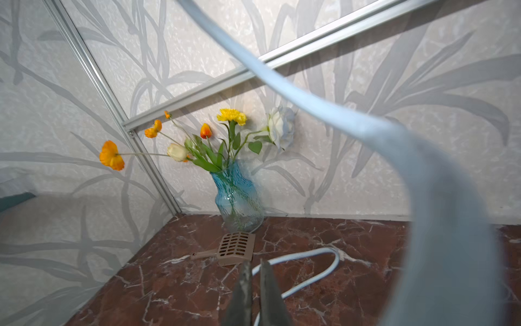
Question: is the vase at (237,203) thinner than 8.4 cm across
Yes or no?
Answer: No.

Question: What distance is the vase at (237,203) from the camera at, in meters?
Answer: Roughly 0.518 m from the viewpoint.

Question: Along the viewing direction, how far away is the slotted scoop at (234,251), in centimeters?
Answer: Maybe 46.7 cm.

